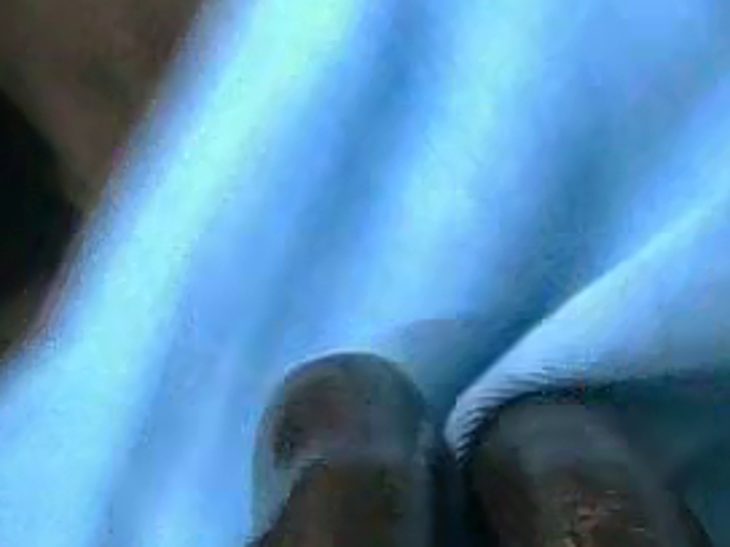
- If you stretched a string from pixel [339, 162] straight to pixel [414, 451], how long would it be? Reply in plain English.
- I get 0.041 m.
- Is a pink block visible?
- No.
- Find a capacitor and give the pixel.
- I don't see the capacitor anywhere in the frame.
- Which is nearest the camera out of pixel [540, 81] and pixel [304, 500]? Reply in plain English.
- It's pixel [304, 500].
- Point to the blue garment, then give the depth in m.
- [640, 65], 0.106 m
